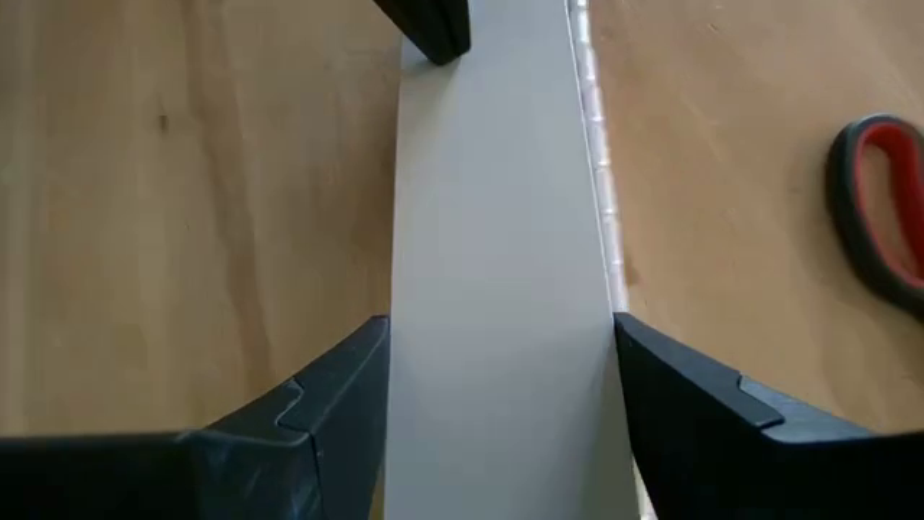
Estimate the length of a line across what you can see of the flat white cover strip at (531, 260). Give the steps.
Physical size: about 4.8 cm
Edges: (393, 260), (608, 260)
Size in the image = 608 - 393 = 215 px
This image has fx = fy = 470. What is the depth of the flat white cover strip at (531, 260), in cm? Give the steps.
Depth = focal length * physical size / size in the image = 470 * 4.8 / 215 = 10.5 cm
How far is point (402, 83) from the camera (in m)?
0.130
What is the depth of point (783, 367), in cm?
15.2
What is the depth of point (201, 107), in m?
0.197
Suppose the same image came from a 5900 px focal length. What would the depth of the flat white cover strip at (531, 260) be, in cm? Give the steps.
Depth = focal length * physical size / size in the image = 5900 * 4.8 / 215 = 131.7 cm
